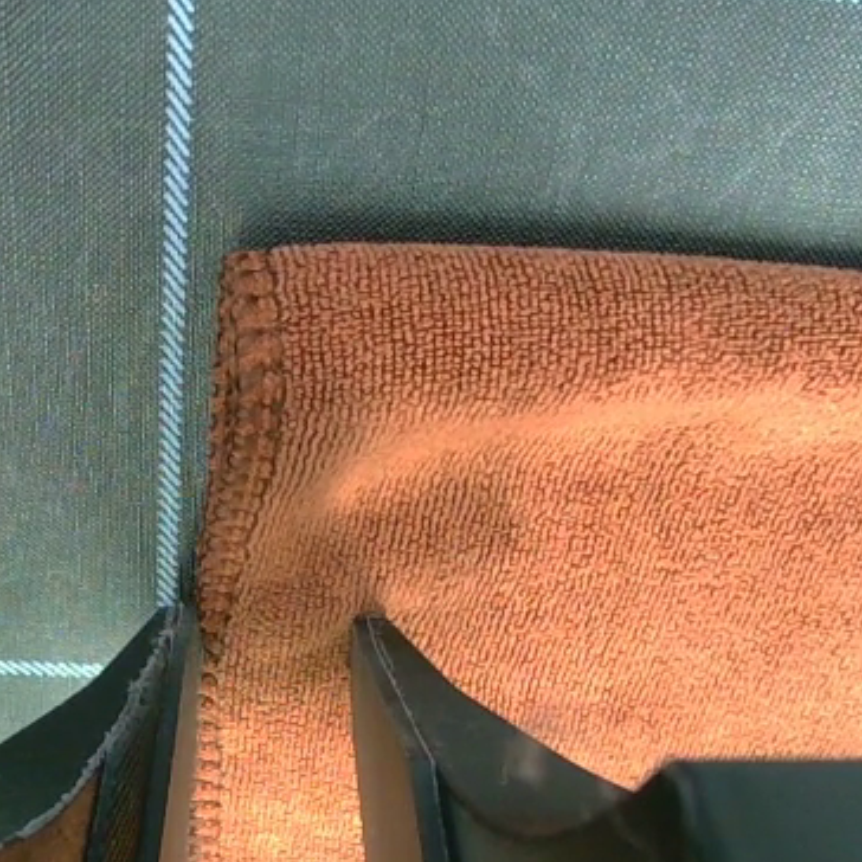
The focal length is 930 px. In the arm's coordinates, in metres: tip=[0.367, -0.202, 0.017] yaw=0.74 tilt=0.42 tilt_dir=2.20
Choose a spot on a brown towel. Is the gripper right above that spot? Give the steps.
Brown towel: pixel (683, 505)
Spot straight below the gripper: (272, 630)
Gap right in the image: about 0.063 m
Gap up in the image: about 0.023 m
Image right, in the arm's axes = (cos(yaw), sin(yaw)) = (cos(0.74), sin(0.74)) = (0.738, 0.674)
Image up, in the arm's axes = (-sin(yaw), cos(yaw)) = (-0.674, 0.738)
Move = gap right * image right + gap up * image up = 0.063 * (0.738, 0.674) + 0.023 * (-0.674, 0.738) = (0.031, 0.059) m
Target = tip + move = (0.367, -0.202) + (0.031, 0.059) = (0.398, -0.143) m
Length of the move = sqrt(0.031^2 + 0.059^2) = 0.067 m
Lined up (within 0.02 m)? 0.067 >= 0.02, so no
